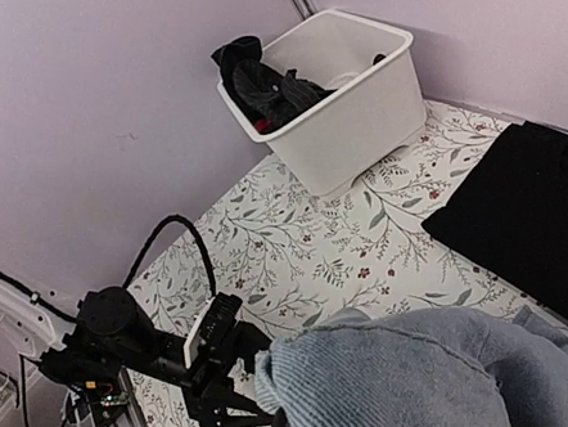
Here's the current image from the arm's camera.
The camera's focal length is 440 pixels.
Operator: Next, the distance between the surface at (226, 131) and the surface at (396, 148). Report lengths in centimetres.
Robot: 36
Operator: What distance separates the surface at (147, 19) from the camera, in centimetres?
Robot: 72
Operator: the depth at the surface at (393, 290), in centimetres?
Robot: 52
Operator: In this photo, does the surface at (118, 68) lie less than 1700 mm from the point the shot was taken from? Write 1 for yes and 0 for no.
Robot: 1
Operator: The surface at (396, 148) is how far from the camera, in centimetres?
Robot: 68
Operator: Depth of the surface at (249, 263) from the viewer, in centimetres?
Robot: 70
